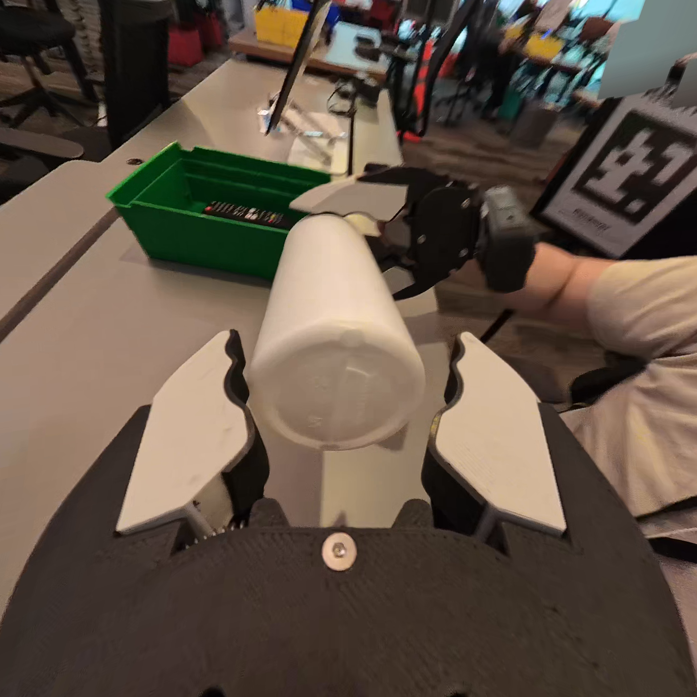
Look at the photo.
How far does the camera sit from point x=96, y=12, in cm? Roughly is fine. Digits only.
361
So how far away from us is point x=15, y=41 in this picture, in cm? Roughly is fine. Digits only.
163
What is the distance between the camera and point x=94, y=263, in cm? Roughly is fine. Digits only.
45
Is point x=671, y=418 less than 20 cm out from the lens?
No
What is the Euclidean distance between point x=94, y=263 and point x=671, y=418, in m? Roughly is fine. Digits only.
0.75
